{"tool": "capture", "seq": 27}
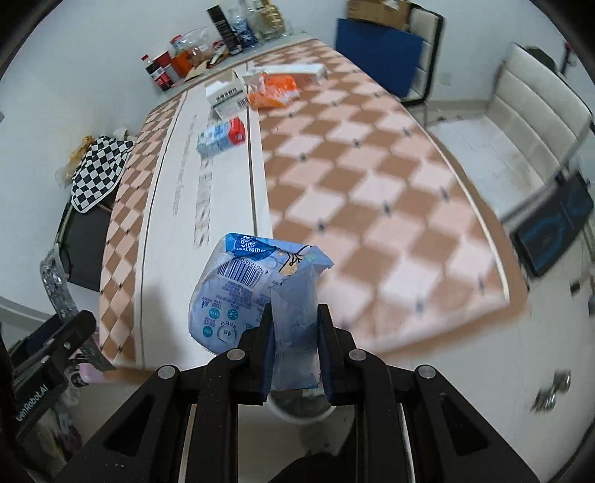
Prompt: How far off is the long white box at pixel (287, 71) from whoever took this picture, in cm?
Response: The depth is 39.4 centimeters.

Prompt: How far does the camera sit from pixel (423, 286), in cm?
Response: Looks like 22.3 centimeters.

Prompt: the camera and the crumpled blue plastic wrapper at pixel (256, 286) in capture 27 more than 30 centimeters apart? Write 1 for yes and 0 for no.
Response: 0

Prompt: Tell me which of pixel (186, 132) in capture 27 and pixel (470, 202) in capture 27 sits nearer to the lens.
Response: Looks like pixel (470, 202) in capture 27.

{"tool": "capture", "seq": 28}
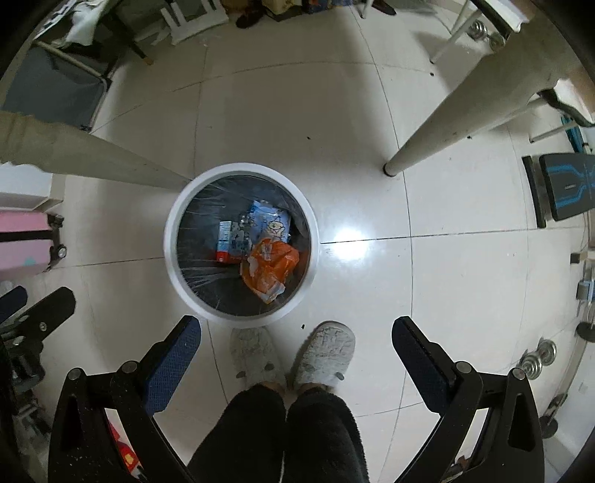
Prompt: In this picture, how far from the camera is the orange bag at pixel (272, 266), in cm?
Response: Depth: 37.9 centimeters.

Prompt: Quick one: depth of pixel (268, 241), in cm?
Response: Approximately 40.9 centimeters.

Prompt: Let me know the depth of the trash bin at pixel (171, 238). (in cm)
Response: Estimated at 33.9 centimeters.

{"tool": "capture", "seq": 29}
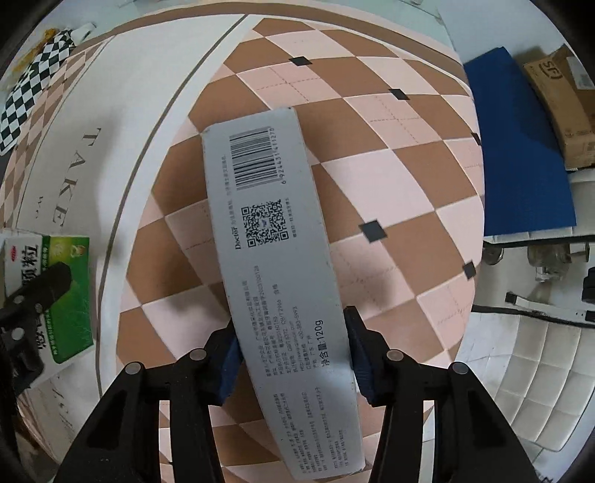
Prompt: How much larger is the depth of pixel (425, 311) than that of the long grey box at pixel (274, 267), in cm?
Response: Around 6.8 centimeters, I think.

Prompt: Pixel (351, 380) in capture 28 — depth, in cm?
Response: Close to 61.4 centimeters.

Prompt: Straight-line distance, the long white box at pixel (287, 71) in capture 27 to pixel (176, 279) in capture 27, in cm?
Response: The distance is about 47.9 centimeters.

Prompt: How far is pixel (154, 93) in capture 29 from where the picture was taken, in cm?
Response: It's roughly 16.1 centimeters from the lens.

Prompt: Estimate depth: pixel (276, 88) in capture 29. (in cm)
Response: Maybe 16.5 centimeters.

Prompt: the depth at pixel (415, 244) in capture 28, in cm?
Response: 57.9 centimeters from the camera.

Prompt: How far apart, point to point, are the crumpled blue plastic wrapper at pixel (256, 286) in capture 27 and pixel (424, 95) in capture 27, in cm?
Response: I'd say 107.8 centimeters.

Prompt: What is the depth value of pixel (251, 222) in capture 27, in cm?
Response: Depth: 30.5 centimeters.

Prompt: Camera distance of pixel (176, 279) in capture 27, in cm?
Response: About 30.8 centimeters from the camera.

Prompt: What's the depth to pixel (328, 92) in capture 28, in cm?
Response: About 56.3 centimeters from the camera.

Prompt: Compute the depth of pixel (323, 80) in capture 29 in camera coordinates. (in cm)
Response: 16.7 centimeters, roughly.

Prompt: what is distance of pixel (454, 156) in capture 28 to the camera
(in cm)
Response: It's roughly 55.4 centimeters from the lens.

